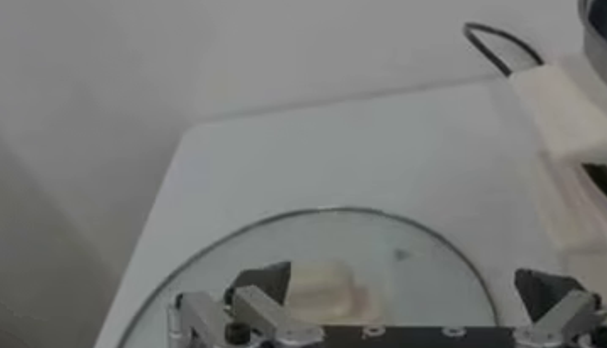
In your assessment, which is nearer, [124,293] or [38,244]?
[124,293]

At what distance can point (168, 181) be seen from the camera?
60.7 centimetres

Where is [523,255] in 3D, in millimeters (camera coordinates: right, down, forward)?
(173, 65, 424)

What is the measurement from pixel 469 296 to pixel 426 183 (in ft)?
0.47

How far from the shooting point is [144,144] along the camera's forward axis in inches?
28.19

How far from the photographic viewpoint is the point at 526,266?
1.359ft

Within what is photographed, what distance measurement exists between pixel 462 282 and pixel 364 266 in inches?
3.12

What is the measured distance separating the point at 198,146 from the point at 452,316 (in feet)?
1.21

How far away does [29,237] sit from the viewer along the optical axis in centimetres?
80.5

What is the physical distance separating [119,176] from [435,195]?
429 mm

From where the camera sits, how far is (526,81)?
10.63 inches

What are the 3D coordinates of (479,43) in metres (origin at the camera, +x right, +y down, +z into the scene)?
(0.202, -0.150, 0.612)

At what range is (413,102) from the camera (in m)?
0.64

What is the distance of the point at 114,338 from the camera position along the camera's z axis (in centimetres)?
45.1

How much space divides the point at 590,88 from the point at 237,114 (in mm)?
493

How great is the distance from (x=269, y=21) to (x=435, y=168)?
24.9cm

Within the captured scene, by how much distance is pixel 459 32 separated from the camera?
624 mm

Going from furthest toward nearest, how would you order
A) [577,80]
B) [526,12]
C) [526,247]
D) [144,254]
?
[526,12] → [144,254] → [526,247] → [577,80]

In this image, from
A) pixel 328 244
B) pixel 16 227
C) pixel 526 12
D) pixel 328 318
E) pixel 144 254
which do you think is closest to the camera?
pixel 328 318

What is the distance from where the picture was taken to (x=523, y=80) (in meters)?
0.27

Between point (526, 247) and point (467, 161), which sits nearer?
point (526, 247)

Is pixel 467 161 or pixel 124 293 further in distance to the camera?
pixel 467 161

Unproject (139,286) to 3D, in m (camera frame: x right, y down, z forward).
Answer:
(-0.134, 0.092, 0.489)
